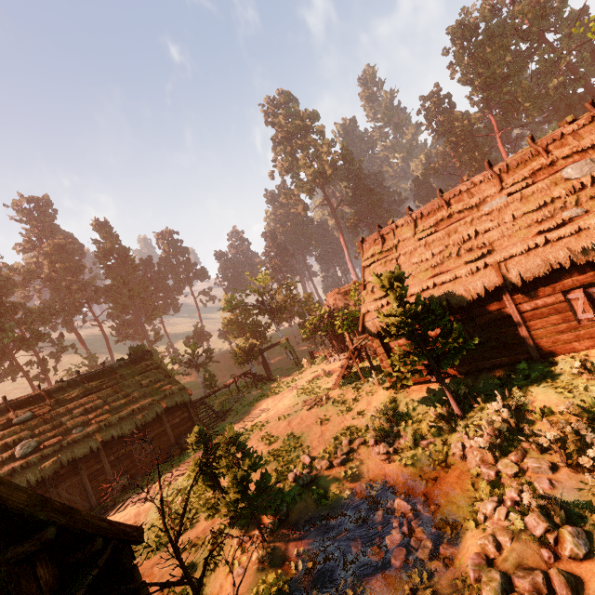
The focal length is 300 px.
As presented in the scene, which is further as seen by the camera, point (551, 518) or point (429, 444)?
point (429, 444)

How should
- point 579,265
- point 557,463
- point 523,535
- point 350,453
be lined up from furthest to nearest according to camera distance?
1. point 350,453
2. point 579,265
3. point 557,463
4. point 523,535

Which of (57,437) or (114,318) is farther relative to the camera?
(114,318)

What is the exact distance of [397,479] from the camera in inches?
413

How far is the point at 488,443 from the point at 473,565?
164 inches

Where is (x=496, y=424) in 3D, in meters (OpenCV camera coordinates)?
(6.73, 4.28, 10.04)

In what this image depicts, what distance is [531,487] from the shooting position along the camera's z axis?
23.7 ft

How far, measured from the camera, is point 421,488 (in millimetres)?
9633

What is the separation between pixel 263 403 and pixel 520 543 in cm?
1868

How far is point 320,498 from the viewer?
1074cm

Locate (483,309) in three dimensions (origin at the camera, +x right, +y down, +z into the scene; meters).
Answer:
(7.49, 0.47, 11.95)

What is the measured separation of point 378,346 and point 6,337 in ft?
150

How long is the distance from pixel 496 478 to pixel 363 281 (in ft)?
34.3

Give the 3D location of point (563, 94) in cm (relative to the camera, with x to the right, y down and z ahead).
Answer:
(5204, -3969, 5812)

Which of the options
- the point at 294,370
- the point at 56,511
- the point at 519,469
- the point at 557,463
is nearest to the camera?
the point at 56,511

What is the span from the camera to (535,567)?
18.6 ft

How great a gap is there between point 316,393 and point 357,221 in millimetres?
51093

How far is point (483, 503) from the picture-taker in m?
7.33

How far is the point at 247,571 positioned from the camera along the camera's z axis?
8.62 meters

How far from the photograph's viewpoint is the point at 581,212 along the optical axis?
33.1 feet

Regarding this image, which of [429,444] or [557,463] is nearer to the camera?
[557,463]

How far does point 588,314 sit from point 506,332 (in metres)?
2.45

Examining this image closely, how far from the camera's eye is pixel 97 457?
58.4 ft
